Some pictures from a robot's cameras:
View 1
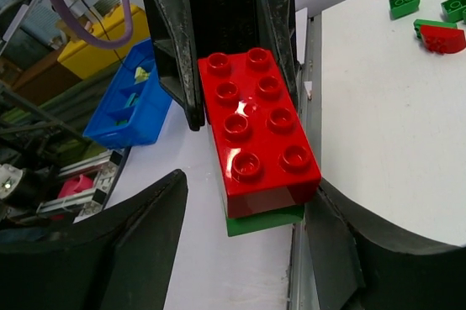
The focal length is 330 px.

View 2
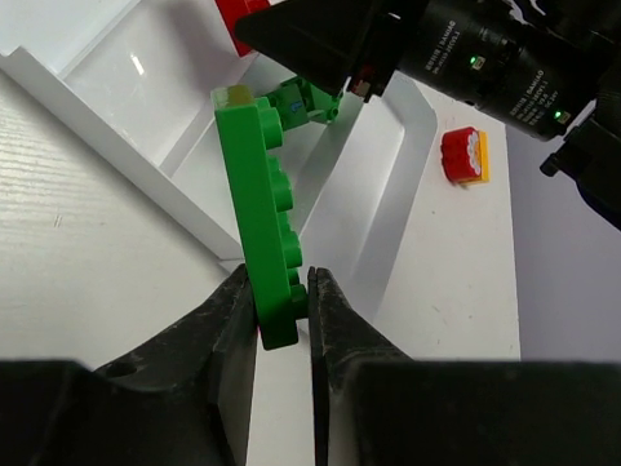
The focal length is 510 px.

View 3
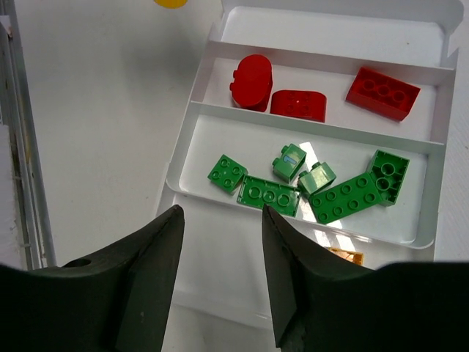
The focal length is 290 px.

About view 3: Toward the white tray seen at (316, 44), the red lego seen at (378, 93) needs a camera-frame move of 0.051 meters to the left, 0.074 meters up and 0.048 meters forward.
